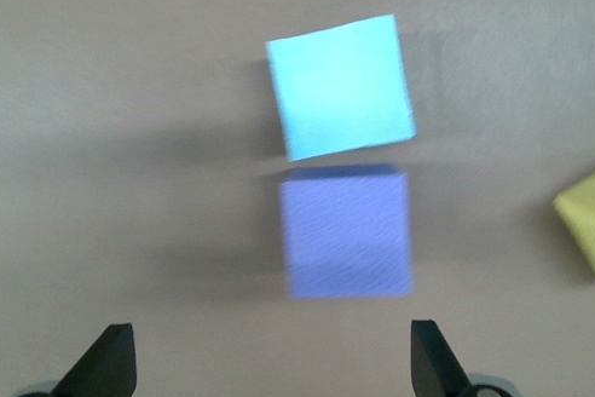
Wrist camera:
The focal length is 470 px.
In your own frame, how far and which ways do you need to move to touch the purple cube at (346, 232)?
3.2 centimeters right, 1.5 centimeters up, 7.0 centimeters forward
How far is the light blue cube at (340, 87) beyond where the jaws currently end, along the gripper axis?
approx. 7.2 centimeters
The light blue cube at (340, 87) sits on which side of the fingers, left or right?
right
